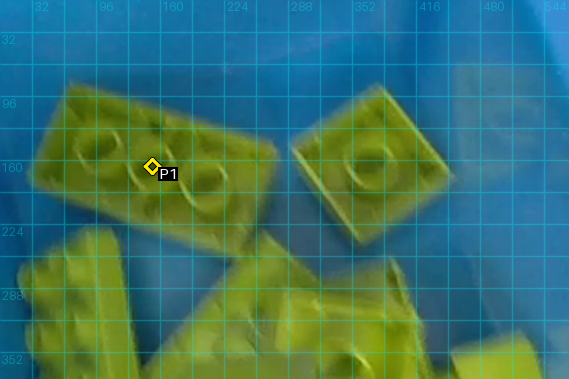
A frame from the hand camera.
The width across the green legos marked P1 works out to 3.4 centimeters.
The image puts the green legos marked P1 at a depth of 23.0 centimeters.
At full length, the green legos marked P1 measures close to 6.6 centimeters.
